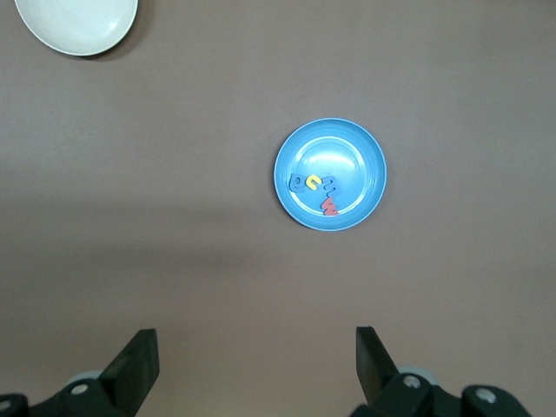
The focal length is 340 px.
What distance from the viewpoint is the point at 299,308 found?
2.098ft

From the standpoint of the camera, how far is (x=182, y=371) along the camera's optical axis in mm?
649

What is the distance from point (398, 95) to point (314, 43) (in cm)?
17.4

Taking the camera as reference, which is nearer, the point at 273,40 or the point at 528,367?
the point at 273,40

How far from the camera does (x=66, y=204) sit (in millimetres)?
603

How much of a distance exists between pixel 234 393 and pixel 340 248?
35.3 cm

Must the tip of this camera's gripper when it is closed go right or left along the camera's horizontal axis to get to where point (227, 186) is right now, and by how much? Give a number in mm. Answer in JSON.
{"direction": "left", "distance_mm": 84}

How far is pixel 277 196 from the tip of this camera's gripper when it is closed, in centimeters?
45.6

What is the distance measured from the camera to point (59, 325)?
2.069 feet

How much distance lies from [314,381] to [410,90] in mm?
578

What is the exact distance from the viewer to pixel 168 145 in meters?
0.595

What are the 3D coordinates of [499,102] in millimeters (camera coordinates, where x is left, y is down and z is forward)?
(-395, -194, 600)

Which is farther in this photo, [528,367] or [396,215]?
[528,367]

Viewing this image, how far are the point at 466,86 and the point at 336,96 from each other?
23.5cm

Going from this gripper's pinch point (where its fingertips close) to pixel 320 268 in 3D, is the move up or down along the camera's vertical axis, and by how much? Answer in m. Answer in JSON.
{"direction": "down", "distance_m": 0.051}

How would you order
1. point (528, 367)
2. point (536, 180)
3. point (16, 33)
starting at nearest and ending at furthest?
point (16, 33), point (536, 180), point (528, 367)

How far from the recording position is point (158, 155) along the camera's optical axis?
59.7cm

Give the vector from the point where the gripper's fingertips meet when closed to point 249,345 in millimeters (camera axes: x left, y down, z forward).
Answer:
(47, 201, 482)

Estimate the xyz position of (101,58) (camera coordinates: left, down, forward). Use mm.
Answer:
(308, -261, 574)

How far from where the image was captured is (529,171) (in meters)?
0.616

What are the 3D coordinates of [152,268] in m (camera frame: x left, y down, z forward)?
(0.237, 0.110, 0.622)

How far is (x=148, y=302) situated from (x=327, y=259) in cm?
34.6

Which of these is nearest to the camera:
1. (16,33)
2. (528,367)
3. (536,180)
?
(16,33)

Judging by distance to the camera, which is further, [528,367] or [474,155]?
[528,367]

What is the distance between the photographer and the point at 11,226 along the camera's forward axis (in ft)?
1.984

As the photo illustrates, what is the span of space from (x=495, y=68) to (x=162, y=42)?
1.924 ft

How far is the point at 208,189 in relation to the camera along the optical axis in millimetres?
607
